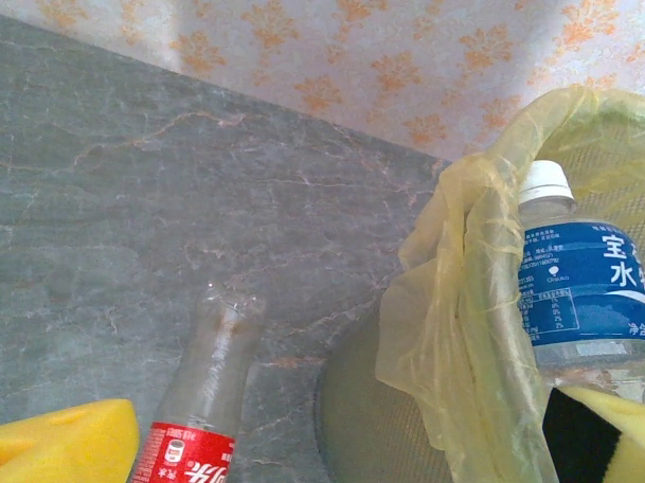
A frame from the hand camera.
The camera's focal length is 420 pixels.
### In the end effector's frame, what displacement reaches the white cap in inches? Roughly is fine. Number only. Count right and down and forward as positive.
(+4, -1, +5)

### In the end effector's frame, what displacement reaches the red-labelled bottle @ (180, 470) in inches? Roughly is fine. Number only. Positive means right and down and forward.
(-4, +7, +4)

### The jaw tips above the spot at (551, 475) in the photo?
yes

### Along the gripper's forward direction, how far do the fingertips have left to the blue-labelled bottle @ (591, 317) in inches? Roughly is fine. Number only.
2

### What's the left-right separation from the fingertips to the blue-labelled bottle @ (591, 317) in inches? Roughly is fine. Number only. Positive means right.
+4

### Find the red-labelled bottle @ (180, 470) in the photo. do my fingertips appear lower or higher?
higher

